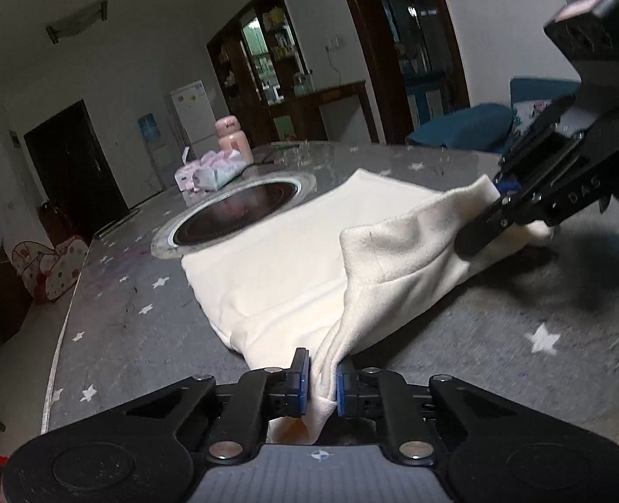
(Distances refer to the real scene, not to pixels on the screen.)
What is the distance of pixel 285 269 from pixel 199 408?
23.2 centimetres

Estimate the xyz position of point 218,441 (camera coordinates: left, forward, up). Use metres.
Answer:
(0.020, 0.060, -0.040)

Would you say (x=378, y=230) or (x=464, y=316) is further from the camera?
(x=464, y=316)

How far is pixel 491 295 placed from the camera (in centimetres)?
20.3

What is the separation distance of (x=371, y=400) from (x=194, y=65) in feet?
17.339

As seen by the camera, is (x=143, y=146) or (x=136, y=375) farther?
(x=143, y=146)

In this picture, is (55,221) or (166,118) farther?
(166,118)

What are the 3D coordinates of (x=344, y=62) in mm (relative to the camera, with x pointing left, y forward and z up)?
(-281, 2443, 1623)

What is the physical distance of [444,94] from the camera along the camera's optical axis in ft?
10.082

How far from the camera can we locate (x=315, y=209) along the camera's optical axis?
1.353ft

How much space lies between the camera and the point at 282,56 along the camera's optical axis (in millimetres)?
3179

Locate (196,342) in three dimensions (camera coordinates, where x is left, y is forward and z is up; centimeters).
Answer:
(9.6, 25.8, -7.6)

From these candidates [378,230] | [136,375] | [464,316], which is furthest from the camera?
[136,375]

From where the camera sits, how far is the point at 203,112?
4.101 metres

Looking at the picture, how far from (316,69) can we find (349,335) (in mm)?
3166

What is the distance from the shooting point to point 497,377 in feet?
0.487

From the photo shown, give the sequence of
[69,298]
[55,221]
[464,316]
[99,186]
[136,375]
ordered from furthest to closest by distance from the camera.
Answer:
1. [99,186]
2. [55,221]
3. [69,298]
4. [136,375]
5. [464,316]

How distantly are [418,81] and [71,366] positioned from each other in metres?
3.386

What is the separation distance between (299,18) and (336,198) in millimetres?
2996

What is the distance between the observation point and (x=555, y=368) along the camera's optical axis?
0.135m

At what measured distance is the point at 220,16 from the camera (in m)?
3.566

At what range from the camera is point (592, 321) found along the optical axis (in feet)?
0.485

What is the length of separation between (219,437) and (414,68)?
398.6 cm
